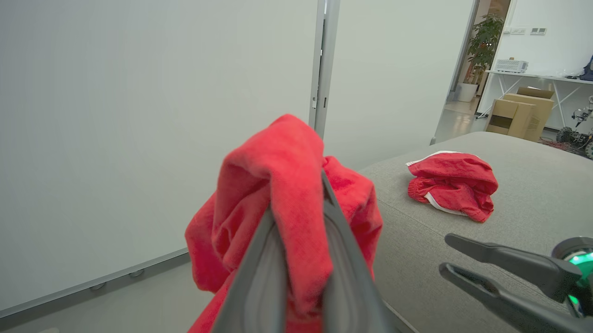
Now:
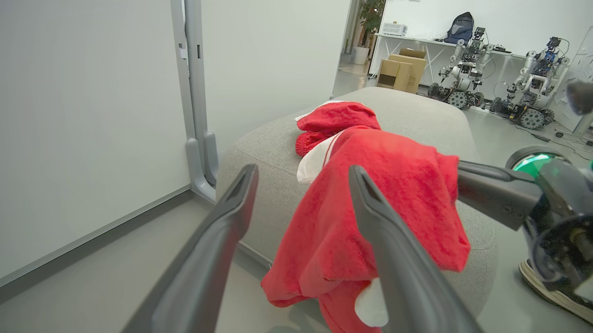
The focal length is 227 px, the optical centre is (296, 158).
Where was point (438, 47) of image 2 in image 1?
[572, 86]
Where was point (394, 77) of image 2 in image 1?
[510, 119]
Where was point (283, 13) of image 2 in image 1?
[394, 67]
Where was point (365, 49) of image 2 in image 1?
[472, 85]
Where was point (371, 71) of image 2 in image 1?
[480, 110]
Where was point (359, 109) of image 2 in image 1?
[475, 162]
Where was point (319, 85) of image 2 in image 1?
[421, 128]
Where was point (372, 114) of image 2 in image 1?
[488, 168]
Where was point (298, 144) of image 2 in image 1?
[410, 187]
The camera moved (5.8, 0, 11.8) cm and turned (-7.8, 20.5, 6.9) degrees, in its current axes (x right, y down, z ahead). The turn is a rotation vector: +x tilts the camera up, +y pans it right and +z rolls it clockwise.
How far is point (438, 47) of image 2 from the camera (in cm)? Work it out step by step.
In image 1: (572, 86)
Lens distortion: too large to triangulate
Depth: about 340.8 cm
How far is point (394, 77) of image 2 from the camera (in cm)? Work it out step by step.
In image 1: (510, 119)
Lens distortion: too large to triangulate
Depth: about 268.7 cm
